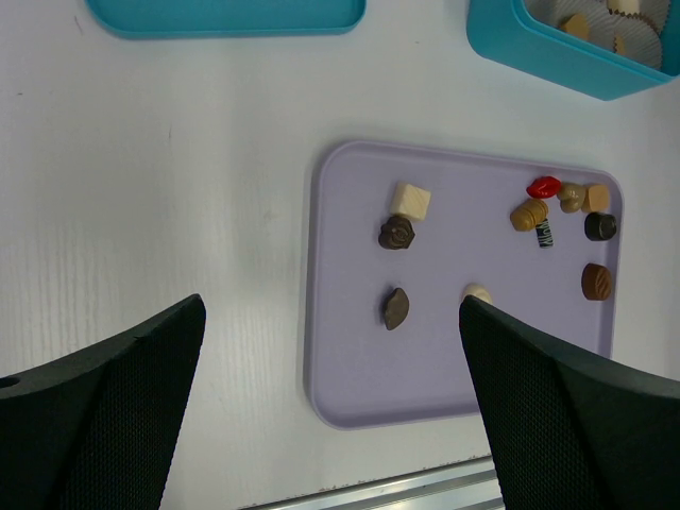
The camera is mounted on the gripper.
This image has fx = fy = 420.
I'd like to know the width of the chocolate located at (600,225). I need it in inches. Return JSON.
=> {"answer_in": 1.1}
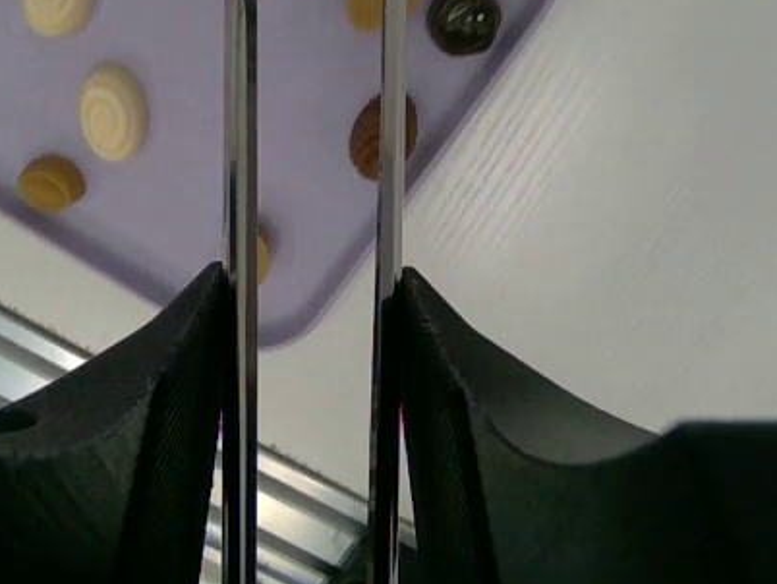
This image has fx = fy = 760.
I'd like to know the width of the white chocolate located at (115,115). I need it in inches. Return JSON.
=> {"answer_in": 1.0}
